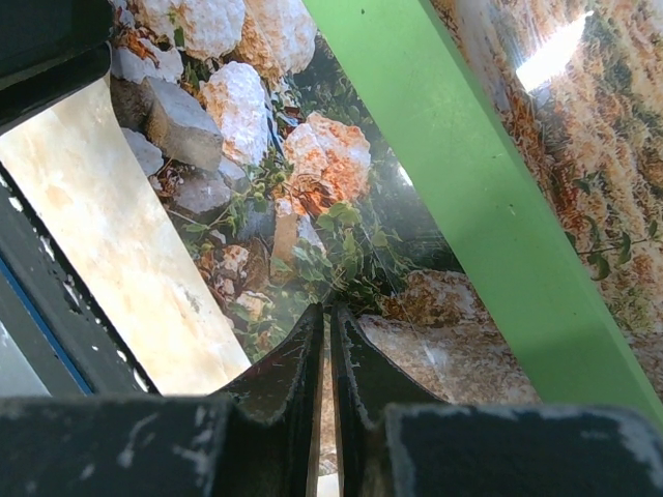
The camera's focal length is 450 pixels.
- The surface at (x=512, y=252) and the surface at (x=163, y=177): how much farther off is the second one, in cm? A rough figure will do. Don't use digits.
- eight centimetres
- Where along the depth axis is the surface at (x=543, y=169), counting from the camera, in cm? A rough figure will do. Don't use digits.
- ten centimetres
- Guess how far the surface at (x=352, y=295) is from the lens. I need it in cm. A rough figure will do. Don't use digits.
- fifteen centimetres
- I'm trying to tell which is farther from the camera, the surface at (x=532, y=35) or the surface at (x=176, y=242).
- the surface at (x=176, y=242)
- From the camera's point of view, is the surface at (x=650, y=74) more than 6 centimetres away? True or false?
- true
